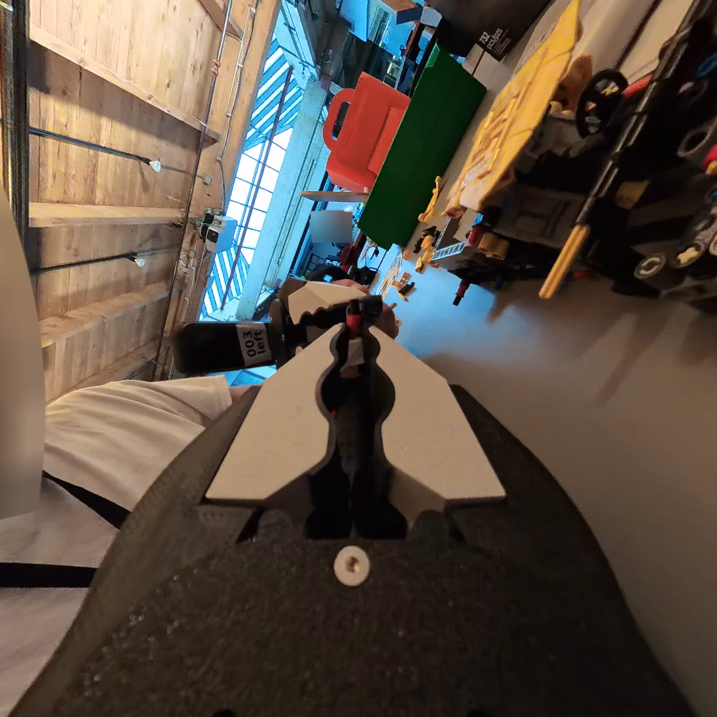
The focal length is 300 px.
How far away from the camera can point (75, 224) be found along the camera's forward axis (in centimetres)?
289.7

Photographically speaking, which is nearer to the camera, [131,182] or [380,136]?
[380,136]

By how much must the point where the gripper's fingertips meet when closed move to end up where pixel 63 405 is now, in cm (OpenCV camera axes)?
(-35.4, 7.2, 20.9)

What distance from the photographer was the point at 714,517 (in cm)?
7.1

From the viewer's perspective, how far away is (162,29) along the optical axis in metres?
3.112

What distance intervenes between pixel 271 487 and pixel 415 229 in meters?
0.583

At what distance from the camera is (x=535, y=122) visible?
3.89 inches

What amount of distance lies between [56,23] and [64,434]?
3781mm

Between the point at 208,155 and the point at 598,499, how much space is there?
5838 millimetres

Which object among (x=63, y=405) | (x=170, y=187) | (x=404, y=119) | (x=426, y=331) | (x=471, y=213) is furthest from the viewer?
(x=170, y=187)

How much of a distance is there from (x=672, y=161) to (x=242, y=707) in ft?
0.550

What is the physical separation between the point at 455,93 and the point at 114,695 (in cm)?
65.6

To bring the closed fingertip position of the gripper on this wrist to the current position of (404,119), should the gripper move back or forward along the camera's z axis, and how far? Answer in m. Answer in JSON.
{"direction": "forward", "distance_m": 0.328}

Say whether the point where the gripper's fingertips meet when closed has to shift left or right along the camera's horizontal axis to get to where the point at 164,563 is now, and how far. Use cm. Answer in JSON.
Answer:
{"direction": "left", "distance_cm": 3.4}

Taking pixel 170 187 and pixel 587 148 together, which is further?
pixel 170 187

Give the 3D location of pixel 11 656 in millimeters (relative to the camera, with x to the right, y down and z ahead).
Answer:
(-226, 194, 196)

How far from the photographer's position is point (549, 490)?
65mm

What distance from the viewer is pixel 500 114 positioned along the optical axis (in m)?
0.131

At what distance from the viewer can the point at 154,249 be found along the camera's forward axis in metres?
4.474

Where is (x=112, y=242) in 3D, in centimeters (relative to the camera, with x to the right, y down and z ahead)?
(-302.3, -141.9, 369.3)

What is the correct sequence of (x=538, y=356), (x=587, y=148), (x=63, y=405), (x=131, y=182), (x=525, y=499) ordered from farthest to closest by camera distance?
1. (x=131, y=182)
2. (x=63, y=405)
3. (x=538, y=356)
4. (x=587, y=148)
5. (x=525, y=499)

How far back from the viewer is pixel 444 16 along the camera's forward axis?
431 millimetres

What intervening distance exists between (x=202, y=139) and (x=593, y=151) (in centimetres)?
552.0

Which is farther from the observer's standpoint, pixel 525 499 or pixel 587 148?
pixel 587 148

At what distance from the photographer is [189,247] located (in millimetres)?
4894

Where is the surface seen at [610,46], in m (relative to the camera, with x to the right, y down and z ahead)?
(0.139, -0.173, 0.166)

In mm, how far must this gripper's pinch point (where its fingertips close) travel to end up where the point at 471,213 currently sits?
249
